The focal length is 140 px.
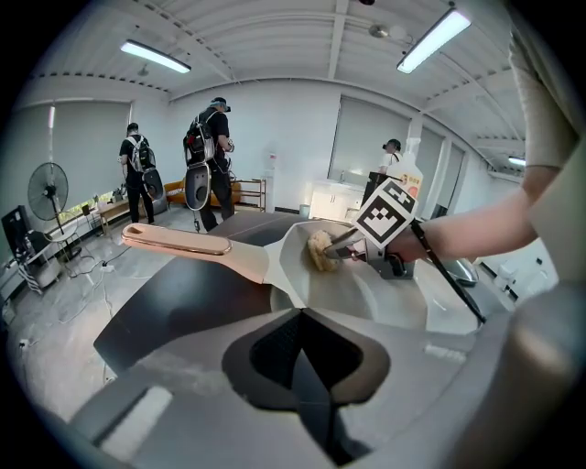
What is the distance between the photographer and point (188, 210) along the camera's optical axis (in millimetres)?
2411

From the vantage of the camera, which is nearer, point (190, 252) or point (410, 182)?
point (190, 252)

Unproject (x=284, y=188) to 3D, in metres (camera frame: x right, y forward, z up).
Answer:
(-0.219, 2.605, 0.957)

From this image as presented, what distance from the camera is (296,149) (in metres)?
2.264

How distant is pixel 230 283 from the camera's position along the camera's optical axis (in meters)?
0.189

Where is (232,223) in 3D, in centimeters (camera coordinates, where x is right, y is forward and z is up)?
(-17.1, 35.2, 3.6)

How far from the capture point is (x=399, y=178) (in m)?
0.305

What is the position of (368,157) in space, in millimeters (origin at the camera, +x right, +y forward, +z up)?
(1378, 2225, 1517)

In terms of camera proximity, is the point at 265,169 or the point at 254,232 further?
the point at 265,169

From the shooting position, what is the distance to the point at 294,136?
215.5 cm

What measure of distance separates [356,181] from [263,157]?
72.76 inches

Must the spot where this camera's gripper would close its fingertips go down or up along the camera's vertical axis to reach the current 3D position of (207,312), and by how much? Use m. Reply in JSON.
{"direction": "down", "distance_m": 0.041}

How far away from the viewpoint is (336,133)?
2.122 meters

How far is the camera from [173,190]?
2.319 metres

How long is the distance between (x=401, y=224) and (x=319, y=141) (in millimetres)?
2644

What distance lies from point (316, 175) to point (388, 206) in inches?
100.78

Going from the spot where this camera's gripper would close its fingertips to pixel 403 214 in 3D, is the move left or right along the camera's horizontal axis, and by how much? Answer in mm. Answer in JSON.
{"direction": "right", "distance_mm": 132}

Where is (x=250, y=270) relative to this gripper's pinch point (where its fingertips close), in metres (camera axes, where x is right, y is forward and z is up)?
(-0.065, 0.057, 0.011)

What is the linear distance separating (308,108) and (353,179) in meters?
1.547

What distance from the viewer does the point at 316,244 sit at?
305 millimetres

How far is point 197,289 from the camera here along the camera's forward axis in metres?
0.166

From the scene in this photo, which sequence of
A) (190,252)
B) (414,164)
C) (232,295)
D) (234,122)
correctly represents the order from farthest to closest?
(234,122) → (414,164) → (232,295) → (190,252)

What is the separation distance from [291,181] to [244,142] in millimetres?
1222

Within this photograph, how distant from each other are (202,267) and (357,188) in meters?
2.395

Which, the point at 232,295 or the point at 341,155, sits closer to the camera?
the point at 232,295

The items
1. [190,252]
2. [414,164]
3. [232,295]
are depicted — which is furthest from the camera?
[414,164]

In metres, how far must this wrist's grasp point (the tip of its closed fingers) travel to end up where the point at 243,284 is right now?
0.119
